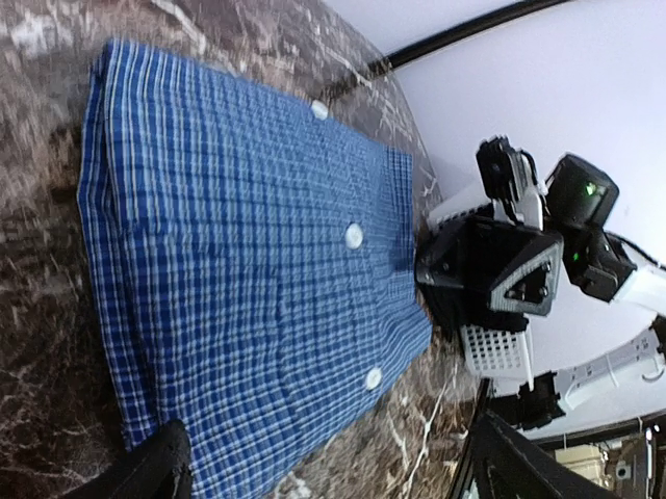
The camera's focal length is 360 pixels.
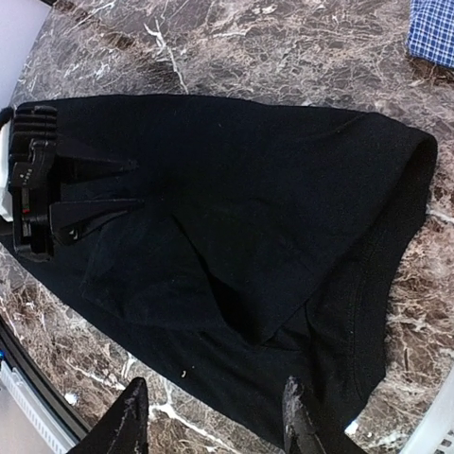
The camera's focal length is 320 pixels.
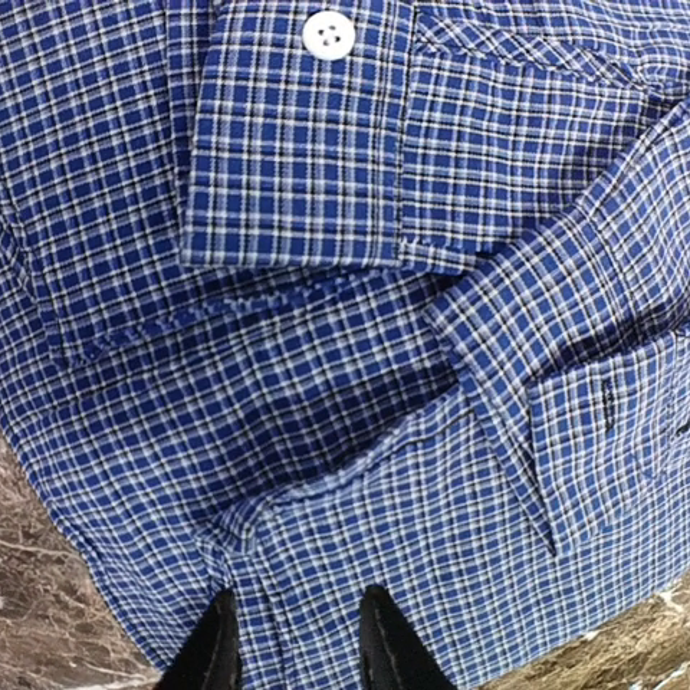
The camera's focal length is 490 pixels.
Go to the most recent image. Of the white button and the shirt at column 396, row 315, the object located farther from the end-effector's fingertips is the white button.
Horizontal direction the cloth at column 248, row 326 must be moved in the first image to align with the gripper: right.
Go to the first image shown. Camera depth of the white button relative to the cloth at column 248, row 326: farther.
